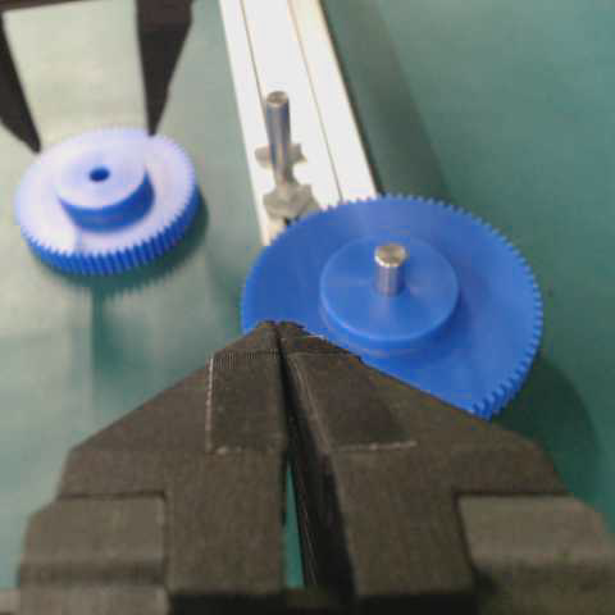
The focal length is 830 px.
| the large gear at pixel (458, 336)-the small gear at pixel (108, 199) closer to camera | the large gear |
| the small gear at pixel (108, 199) grip opening | 98 mm |
| distance the large gear at pixel (458, 336) to the small gear at pixel (108, 199) | 205 mm |
